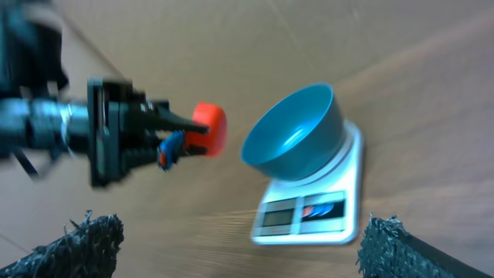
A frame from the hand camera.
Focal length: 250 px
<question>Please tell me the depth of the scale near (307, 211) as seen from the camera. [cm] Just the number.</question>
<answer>32.6</answer>
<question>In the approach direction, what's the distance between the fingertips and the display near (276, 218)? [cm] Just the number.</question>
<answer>20.6</answer>
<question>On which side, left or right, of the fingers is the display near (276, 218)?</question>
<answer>right</answer>
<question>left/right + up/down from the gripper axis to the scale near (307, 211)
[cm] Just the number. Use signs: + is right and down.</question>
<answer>8.0, 15.2</answer>
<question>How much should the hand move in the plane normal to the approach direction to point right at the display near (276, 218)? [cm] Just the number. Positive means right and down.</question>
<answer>4.4, 18.2</answer>
